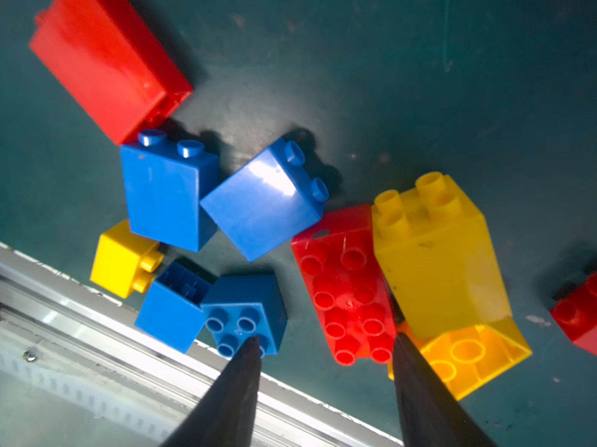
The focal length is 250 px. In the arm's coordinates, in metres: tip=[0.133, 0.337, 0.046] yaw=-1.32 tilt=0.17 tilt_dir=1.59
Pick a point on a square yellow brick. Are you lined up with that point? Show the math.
Square yellow brick: pixel (469, 354)
Where the gripper would land: (323, 321)
Gap right in the image ≈ 0.062 m
Gap up in the image ≈ -0.011 m
Image right, in the arm's axes = (cos(yaw), sin(yaw)) = (cos(-1.32), sin(-1.32)) = (0.248, -0.969)
Image up, in the arm's axes = (-sin(yaw), cos(yaw)) = (0.969, 0.248)
Move = gap right × image right + gap up × image up = 0.062 × (0.248, -0.969) + (-0.011) × (0.969, 0.248) = (0.005, -0.063) m
New position = tip + move = (0.133, 0.337) + (0.005, -0.063) = (0.138, 0.274) m
Distance to move = √(0.005² + (-0.063)²) = 0.063 m
Lined up (within 0.02 m)? 0.063 ≥ 0.02, so no
